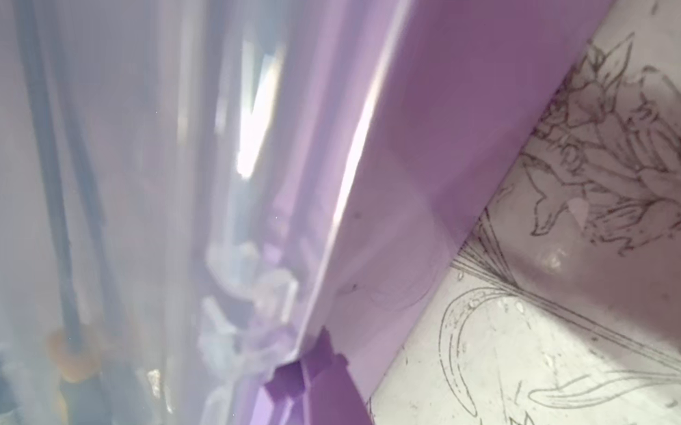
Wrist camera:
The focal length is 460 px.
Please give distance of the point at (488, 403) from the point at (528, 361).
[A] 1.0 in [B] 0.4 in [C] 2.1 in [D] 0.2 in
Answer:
[A]
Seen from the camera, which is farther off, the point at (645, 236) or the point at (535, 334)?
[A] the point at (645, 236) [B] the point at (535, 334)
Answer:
[B]
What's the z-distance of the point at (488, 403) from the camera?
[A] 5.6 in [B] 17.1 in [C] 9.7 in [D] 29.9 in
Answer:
[A]
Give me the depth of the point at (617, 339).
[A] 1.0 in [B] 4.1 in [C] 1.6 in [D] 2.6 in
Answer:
[B]
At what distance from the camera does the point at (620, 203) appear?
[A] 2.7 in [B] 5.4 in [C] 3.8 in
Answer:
[C]
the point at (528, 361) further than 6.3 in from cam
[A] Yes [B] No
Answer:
[B]
